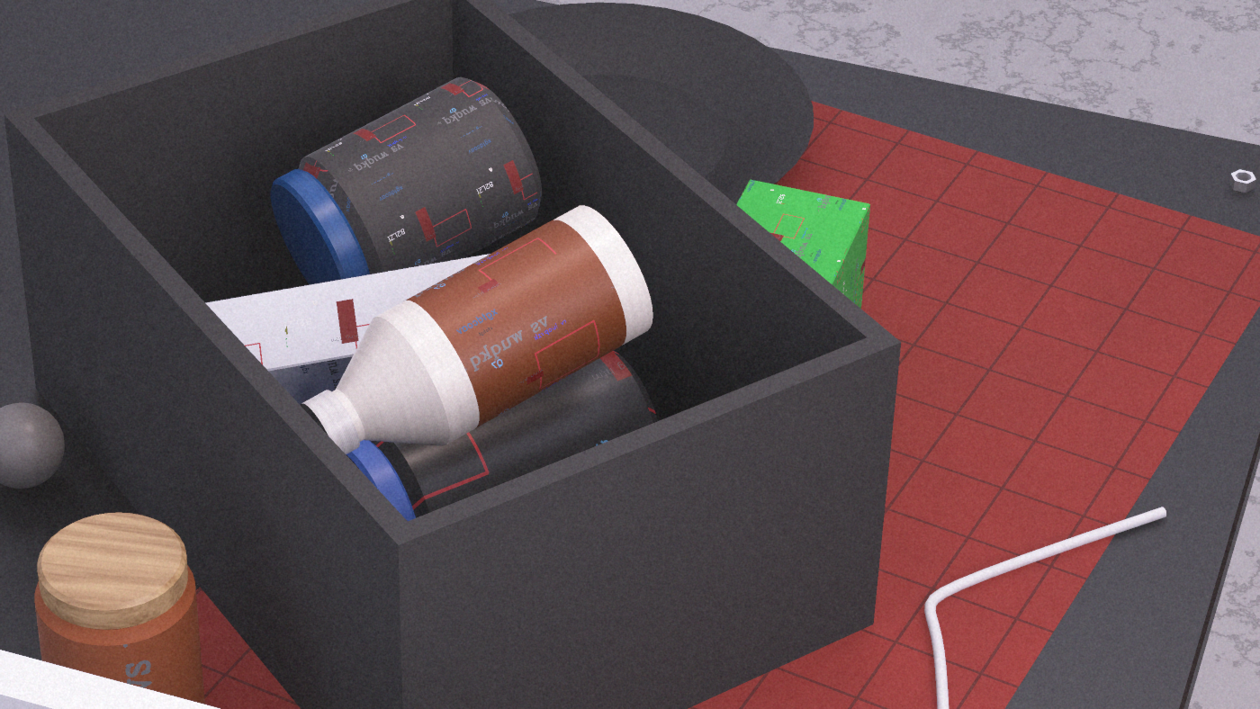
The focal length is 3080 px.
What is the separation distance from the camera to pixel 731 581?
140.0 centimetres

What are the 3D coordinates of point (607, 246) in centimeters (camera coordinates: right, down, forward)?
(-1.0, -5.0, 141.3)

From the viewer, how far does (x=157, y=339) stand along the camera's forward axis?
4.676 ft

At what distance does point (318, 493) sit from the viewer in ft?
4.320

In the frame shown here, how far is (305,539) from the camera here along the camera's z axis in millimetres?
1348

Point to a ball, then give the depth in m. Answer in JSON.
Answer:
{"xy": [29, 445], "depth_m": 1.519}

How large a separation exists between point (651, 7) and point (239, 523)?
58.7 cm

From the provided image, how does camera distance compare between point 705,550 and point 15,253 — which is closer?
point 705,550

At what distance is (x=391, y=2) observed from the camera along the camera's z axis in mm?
1601

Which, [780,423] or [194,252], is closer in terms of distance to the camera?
[780,423]

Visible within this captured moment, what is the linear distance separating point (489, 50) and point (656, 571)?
14.07 inches

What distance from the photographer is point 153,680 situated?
4.436 ft

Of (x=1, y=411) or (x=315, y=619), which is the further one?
(x=1, y=411)

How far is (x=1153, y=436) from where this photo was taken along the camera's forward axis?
1602 millimetres

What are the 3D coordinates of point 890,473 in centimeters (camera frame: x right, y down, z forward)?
(13.3, 6.1, 157.2)

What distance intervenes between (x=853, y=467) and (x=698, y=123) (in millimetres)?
458

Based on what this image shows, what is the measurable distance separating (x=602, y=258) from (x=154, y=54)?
557 millimetres

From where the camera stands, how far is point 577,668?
1369 mm

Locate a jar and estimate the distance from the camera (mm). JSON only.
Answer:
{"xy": [410, 187], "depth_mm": 1502}
